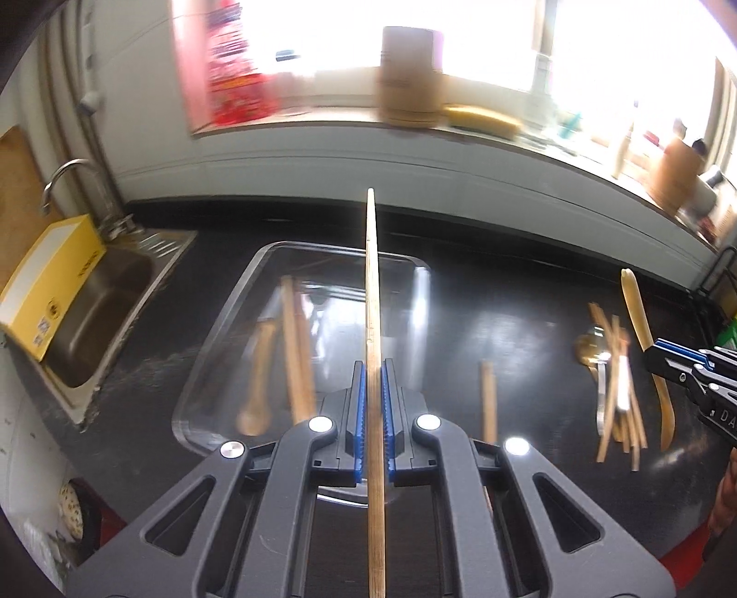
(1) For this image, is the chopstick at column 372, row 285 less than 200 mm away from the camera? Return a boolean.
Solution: True
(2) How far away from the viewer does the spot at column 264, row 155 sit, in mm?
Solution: About 392 mm.
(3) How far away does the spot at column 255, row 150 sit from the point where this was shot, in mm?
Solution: Maybe 385 mm.
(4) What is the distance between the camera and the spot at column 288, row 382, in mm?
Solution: Maybe 278 mm.
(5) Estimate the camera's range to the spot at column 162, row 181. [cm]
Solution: Roughly 45.4 cm from the viewpoint.
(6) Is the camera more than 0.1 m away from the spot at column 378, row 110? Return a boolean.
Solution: True
